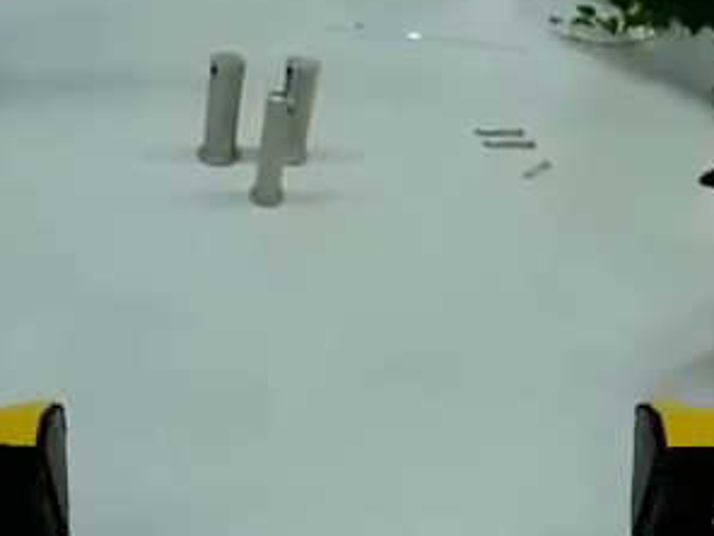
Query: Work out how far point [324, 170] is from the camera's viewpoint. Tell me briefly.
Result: 32 cm or so.
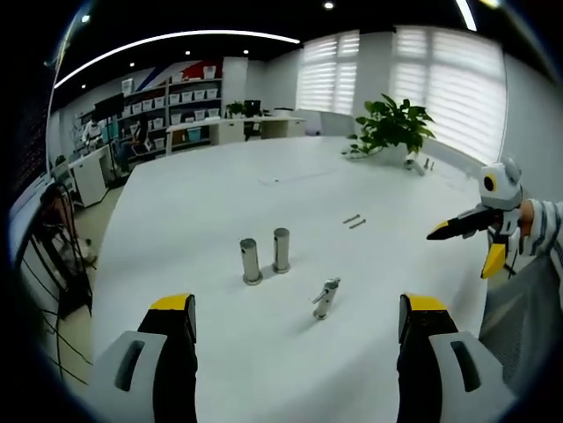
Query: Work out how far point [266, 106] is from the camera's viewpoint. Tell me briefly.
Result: 467 cm or so.
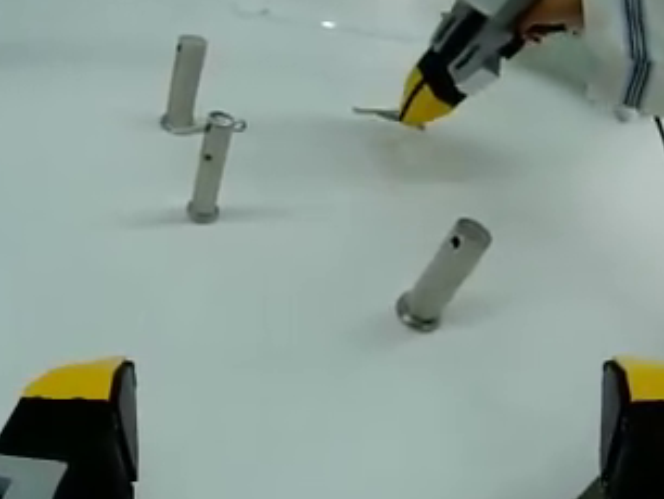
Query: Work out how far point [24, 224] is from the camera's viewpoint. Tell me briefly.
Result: 20 cm or so.
